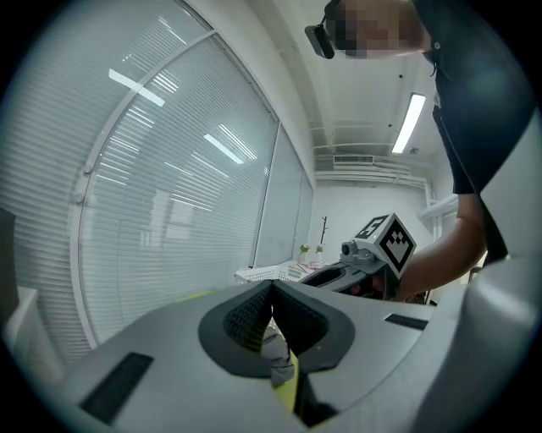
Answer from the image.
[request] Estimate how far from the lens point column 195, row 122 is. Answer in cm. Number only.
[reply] 50.7
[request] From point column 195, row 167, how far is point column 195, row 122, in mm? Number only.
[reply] 241
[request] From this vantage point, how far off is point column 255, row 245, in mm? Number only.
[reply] 1073
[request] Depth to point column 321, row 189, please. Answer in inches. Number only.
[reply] 120.3
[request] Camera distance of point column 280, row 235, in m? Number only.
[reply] 1.507
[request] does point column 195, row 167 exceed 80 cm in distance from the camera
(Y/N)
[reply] N
